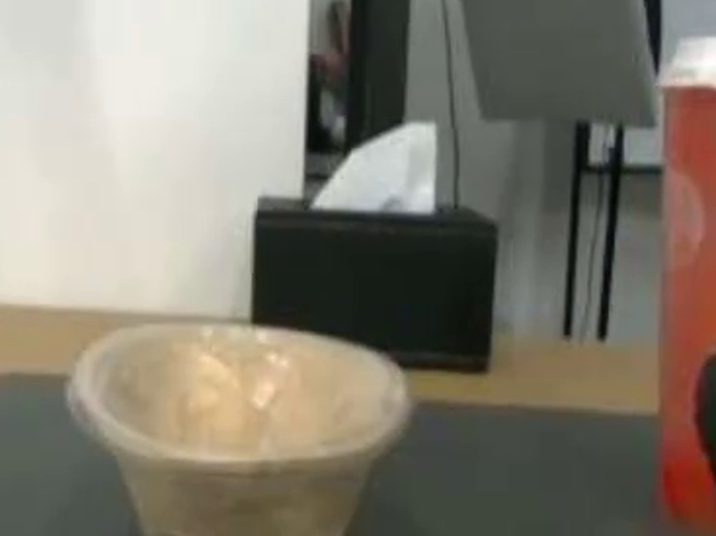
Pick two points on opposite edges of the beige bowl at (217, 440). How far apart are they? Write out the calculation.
Real size ≈ 13.3 cm
Edge pixels: (77, 368), (353, 510)
Apparent size = sqrt((353 - 77)^2 + (510 - 368)^2) = 310 px
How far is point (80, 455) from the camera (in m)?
0.566
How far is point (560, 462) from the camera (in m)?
0.576
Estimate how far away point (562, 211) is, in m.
2.924
